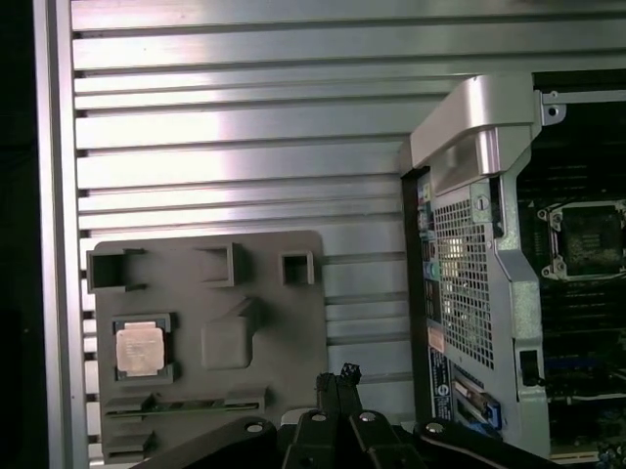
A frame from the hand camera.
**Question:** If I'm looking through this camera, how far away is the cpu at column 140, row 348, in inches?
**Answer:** 13.9 inches.

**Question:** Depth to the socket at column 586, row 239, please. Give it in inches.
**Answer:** 14.5 inches.

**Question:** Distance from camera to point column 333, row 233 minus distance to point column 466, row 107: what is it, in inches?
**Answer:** 6.2 inches.

